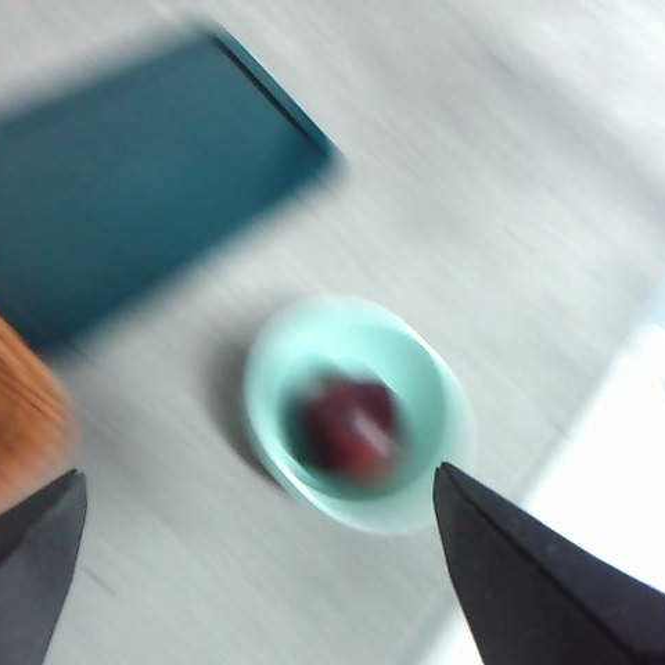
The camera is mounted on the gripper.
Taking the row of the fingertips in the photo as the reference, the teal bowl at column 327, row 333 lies above it.
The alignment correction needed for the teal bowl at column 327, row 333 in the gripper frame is 1.6 in right and 2.9 in down.
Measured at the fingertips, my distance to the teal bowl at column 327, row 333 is 11.5 in.
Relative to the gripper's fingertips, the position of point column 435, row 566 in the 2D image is lower.
